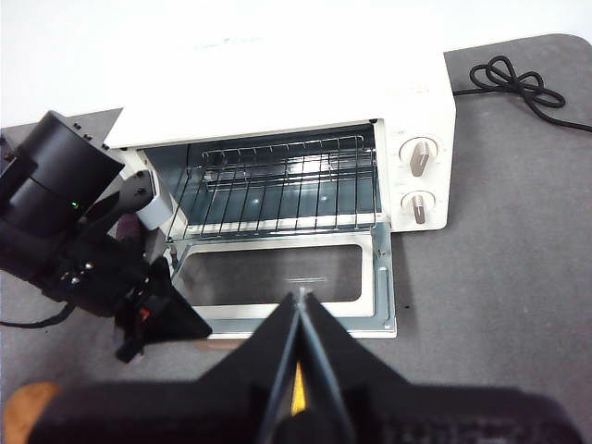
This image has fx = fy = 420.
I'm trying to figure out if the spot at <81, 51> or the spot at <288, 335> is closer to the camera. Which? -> the spot at <288, 335>
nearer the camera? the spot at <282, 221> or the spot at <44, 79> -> the spot at <282, 221>
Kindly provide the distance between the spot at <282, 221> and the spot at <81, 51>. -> 0.576m
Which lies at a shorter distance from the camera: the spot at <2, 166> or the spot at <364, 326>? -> the spot at <2, 166>
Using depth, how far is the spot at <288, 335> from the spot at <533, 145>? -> 0.617m
